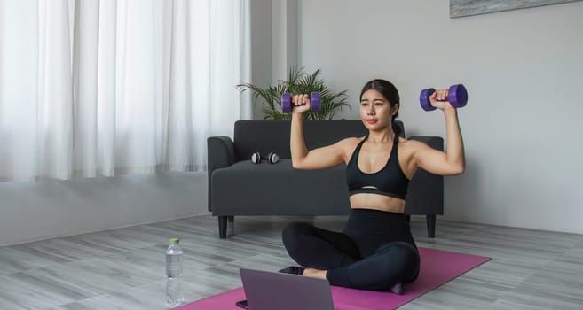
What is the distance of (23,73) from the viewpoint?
3.07m

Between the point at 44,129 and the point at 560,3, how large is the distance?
3.39 metres

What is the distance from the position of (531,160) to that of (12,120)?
3.31 metres

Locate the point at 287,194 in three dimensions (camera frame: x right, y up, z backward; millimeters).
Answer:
(-21, -239, -3264)

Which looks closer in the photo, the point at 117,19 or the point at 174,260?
the point at 174,260

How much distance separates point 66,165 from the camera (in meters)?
3.25

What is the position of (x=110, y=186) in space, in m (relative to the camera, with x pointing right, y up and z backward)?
(-1.23, -0.21, -3.68)

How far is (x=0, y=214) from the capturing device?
121 inches

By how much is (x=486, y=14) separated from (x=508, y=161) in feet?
3.53

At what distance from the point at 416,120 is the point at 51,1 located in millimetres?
2722

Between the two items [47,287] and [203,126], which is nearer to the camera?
[47,287]

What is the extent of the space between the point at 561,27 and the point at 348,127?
5.14ft

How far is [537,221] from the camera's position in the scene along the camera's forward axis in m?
3.71

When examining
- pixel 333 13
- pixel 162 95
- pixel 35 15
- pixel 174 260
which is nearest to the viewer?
pixel 174 260

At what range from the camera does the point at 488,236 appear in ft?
11.4

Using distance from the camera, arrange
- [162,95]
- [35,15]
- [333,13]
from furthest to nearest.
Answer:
[333,13] → [162,95] → [35,15]

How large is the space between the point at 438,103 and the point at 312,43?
9.87 ft

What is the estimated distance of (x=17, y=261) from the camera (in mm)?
2701

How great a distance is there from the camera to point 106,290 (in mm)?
2201

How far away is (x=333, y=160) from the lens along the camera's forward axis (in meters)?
2.38

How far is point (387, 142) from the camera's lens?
2.26 metres

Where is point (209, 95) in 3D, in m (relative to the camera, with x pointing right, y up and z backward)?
(-0.64, 0.47, -4.25)
